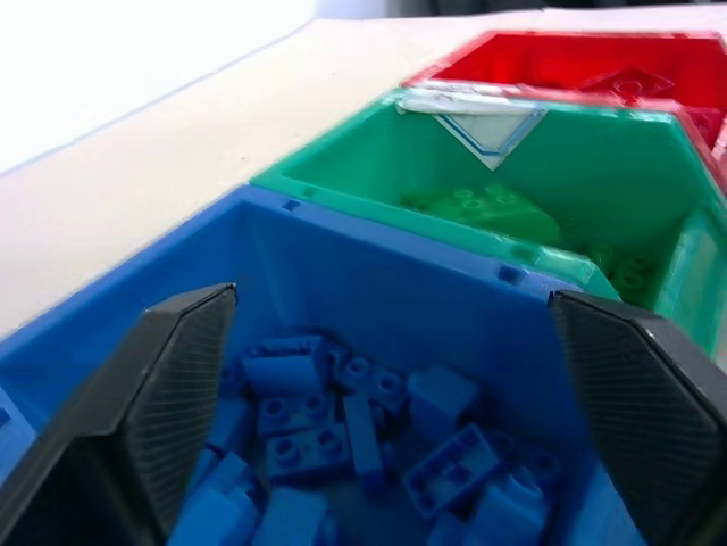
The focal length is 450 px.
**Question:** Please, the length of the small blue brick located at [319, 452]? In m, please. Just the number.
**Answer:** 0.033

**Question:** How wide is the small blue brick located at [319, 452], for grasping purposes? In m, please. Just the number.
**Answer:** 0.017

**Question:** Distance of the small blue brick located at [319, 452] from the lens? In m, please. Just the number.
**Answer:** 0.177

